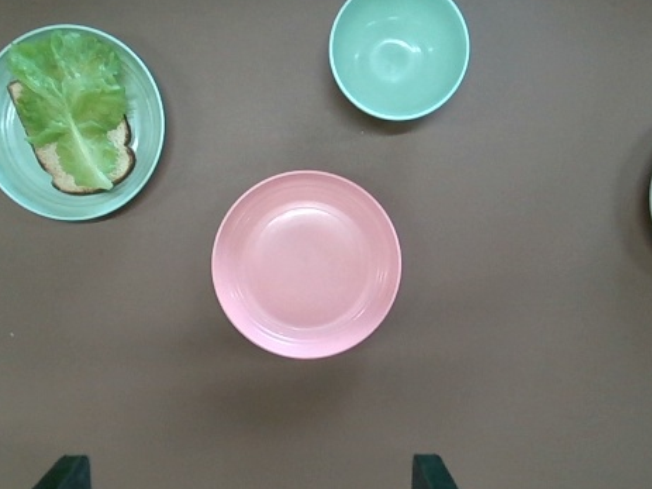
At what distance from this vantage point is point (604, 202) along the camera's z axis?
1.982ft

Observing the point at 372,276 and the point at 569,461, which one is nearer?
the point at 372,276

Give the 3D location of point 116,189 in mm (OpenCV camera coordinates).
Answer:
(-223, -58, 566)

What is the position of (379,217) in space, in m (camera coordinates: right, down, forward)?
(0.054, -0.027, 0.571)

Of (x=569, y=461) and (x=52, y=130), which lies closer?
(x=52, y=130)

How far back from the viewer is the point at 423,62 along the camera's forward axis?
0.573 m

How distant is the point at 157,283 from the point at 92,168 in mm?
141

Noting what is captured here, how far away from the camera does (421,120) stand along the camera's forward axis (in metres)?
0.591

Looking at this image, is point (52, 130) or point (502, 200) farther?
point (502, 200)

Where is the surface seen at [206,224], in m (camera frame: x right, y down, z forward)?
(-0.130, -0.021, 0.587)

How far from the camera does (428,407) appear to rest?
60.9 cm

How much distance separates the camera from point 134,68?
0.562 meters

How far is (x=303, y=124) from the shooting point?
23.07 inches

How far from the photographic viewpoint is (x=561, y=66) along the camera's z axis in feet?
1.948

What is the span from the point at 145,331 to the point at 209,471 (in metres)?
0.174

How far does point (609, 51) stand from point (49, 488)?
2.126ft

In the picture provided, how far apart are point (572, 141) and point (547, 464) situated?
14.01 inches

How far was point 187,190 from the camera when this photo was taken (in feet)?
1.917

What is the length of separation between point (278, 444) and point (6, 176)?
1.361 ft

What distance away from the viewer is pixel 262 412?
0.601 m

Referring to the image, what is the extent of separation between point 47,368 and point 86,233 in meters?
0.160
